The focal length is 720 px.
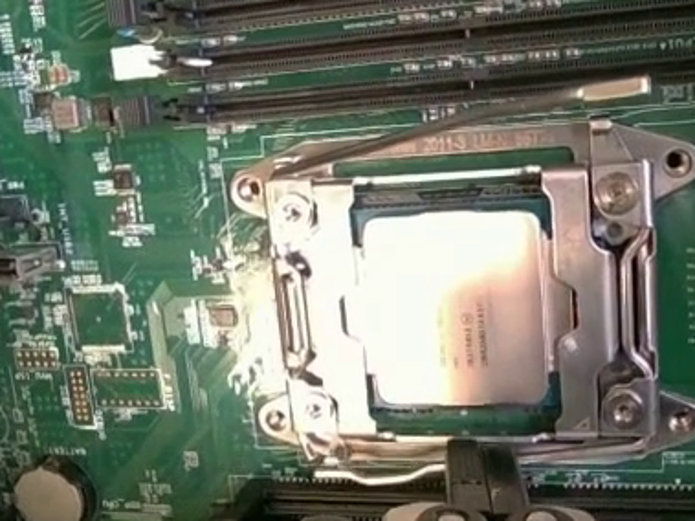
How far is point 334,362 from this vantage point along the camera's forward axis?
0.17m

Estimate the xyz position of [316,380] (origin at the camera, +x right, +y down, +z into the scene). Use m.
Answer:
(-0.007, 0.028, 0.168)

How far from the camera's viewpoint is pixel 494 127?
0.15 m

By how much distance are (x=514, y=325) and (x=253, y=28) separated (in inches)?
3.36

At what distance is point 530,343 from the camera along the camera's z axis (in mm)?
149

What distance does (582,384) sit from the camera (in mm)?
148

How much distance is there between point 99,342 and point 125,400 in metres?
0.02

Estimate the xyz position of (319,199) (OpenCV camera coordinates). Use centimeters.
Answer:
(-0.6, -1.3, 15.9)

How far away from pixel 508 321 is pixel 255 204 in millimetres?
64

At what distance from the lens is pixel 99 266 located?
0.610 feet

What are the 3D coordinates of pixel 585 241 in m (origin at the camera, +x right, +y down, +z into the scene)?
(0.048, -0.004, 0.142)

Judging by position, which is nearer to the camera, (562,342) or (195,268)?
(562,342)

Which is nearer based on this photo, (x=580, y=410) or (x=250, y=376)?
(x=580, y=410)

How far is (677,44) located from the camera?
0.13 metres

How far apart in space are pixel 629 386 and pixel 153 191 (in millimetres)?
118

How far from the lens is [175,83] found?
0.541 ft

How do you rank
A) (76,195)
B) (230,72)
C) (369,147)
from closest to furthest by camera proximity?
(369,147), (230,72), (76,195)

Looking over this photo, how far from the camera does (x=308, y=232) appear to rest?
16.1 cm

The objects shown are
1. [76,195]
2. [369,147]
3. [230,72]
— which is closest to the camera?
[369,147]

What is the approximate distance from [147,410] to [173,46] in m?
0.09

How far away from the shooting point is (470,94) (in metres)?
0.15

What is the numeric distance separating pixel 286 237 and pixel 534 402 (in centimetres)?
6.5

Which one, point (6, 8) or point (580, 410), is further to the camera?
point (6, 8)
